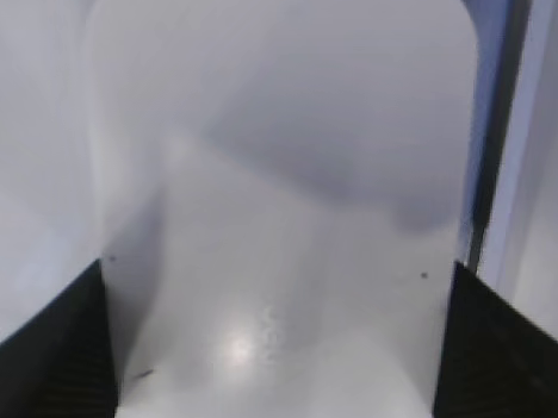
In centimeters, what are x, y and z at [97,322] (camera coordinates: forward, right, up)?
(9.7, -3.0, -1.8)

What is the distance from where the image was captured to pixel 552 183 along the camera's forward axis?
0.135m

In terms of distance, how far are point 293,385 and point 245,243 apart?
3.1 centimetres

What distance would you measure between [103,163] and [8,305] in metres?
0.071

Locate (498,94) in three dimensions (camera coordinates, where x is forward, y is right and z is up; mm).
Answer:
(123, 47, 24)

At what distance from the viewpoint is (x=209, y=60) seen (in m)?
0.088

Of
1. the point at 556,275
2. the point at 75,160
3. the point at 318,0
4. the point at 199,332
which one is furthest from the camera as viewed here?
the point at 556,275

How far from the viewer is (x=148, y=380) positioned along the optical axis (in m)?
0.112

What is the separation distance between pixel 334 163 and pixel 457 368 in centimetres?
4.0

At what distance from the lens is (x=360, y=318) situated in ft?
0.344

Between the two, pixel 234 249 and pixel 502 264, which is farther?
pixel 502 264

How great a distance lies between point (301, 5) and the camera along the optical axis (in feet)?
0.281

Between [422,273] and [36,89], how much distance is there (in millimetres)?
85

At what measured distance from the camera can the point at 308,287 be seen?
0.336ft

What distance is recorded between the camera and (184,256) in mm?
100

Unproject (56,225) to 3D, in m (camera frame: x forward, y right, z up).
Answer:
(0.136, -0.051, -0.004)

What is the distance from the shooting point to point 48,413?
7.8cm

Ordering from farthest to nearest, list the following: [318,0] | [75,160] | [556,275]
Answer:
[556,275] → [75,160] → [318,0]

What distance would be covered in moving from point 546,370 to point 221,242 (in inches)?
2.03

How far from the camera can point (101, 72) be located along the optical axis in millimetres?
90

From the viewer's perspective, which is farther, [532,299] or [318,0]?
[532,299]

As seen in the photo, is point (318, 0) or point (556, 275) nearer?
point (318, 0)

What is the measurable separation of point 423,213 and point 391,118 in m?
0.017
